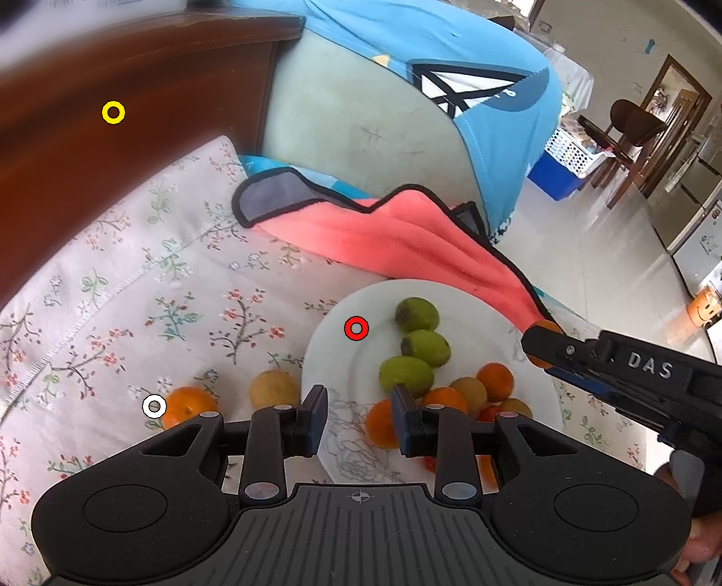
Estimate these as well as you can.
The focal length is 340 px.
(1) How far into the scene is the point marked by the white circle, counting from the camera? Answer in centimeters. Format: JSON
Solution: {"answer_cm": 17.1}
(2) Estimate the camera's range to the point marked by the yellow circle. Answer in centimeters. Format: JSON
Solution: {"answer_cm": 16.5}
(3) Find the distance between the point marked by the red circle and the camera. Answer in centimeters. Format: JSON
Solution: {"answer_cm": 23.9}
